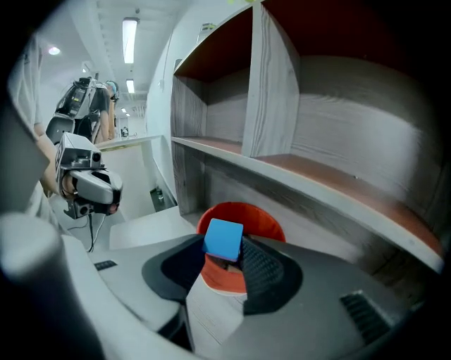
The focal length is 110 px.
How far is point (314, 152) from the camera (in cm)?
14.9
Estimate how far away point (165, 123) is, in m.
0.897
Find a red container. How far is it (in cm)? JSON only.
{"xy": [245, 209], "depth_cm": 27.3}
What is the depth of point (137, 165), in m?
0.624
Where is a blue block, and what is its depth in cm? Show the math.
Location: (223, 238)
Edge pixels: (219, 258), (227, 220)
Size in the image = sqrt((227 - 219)^2 + (258 - 220)^2) = 39 px
Actual size: about 2.8 cm
Distance = focal length * actual size / size in the image = 110 * 2.8 / 39 = 7.9 cm
